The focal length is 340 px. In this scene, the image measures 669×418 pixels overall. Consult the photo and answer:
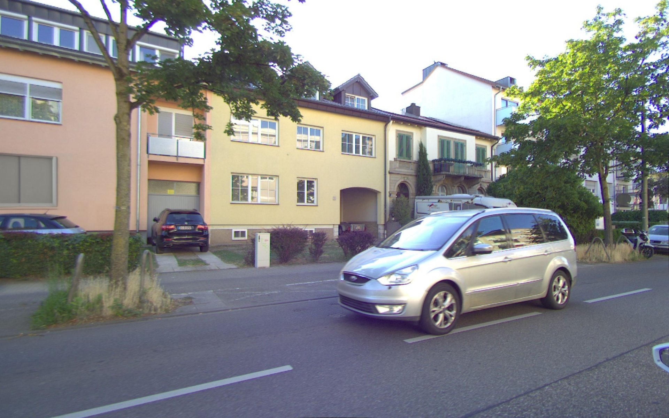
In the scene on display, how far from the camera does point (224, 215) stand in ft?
56.8

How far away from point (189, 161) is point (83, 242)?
9.11 meters

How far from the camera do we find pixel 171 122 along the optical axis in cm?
1726

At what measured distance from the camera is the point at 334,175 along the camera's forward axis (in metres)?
20.6

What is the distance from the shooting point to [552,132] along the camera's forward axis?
11.9 metres

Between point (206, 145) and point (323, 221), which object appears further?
point (323, 221)

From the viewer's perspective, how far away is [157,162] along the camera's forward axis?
16886mm

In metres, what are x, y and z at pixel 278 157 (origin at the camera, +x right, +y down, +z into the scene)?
(-3.22, -2.83, 18.82)

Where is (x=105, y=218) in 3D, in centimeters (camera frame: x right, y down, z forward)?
(-1000, 30, 1483)

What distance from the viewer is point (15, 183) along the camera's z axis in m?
13.7

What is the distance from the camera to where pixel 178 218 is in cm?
1269

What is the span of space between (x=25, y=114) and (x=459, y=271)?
1725 centimetres

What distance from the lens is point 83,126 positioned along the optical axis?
14.5m

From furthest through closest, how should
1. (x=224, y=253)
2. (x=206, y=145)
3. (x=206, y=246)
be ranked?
(x=206, y=145), (x=206, y=246), (x=224, y=253)

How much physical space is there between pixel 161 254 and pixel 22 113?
8.35 metres

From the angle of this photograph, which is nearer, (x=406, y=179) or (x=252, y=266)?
(x=252, y=266)

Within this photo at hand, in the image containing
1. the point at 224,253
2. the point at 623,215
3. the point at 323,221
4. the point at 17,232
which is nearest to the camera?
the point at 17,232

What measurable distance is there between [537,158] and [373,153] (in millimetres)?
10791

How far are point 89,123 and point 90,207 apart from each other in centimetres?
343

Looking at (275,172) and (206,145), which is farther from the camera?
(275,172)

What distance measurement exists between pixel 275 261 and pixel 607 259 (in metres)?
13.1

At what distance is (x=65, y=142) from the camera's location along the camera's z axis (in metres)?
14.1

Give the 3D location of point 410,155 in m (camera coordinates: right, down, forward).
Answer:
(5.08, -3.73, 23.82)
